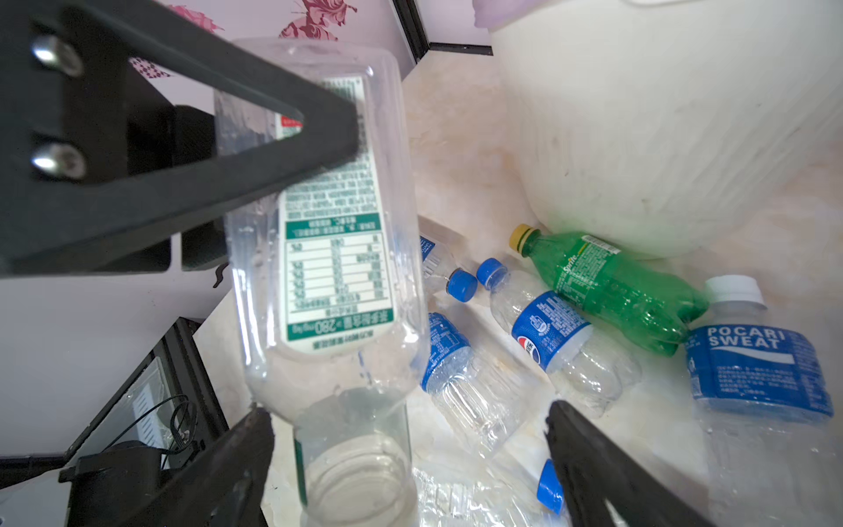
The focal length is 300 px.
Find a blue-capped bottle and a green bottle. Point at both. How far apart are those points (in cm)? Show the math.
Blue-capped bottle: pixel (581, 357), depth ≈ 23.2 cm
Green bottle: pixel (648, 302), depth ≈ 23.2 cm
Gap across the image ≈ 6.7 cm
Depth gap = 23.2 − 23.2 = 0.0 cm
Distance = √(gap across the image² + depth gap²) = √(6.7² + 0.0²) = 6.7 cm
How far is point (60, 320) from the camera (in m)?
0.45
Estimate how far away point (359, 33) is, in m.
0.58
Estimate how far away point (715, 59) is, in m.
0.13
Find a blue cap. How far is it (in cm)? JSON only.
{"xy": [461, 288], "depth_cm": 31.8}
